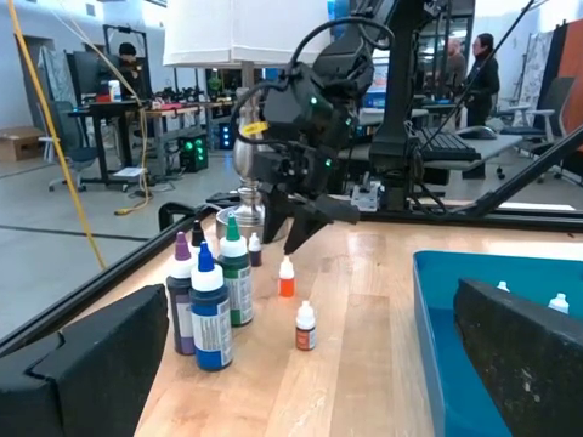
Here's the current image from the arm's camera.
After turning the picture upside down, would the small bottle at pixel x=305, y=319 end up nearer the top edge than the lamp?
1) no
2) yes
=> 2
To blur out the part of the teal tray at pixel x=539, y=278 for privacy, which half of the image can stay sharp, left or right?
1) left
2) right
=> 1
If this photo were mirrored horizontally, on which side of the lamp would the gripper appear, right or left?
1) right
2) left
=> 2
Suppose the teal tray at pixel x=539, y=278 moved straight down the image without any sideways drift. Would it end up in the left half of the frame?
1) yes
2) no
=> 2
